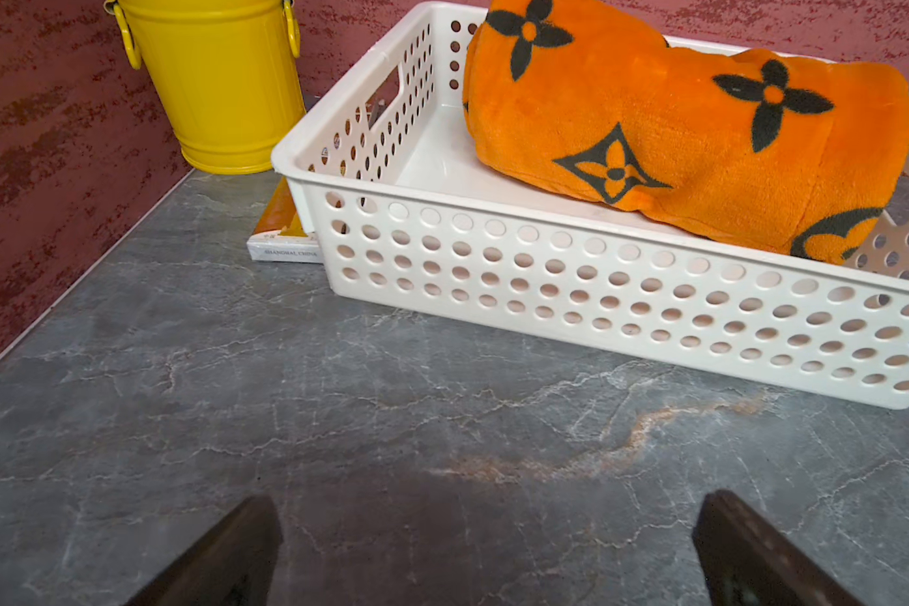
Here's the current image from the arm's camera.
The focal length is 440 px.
[request] What left-right and up-down translation of the end effector aligns it with the basket located at (447, 240), leaving depth alone?
[reply] 1.9 cm to the left, then 0.5 cm up
[request] Give me the depth of the basket located at (447, 240).
[reply] 20.5 cm
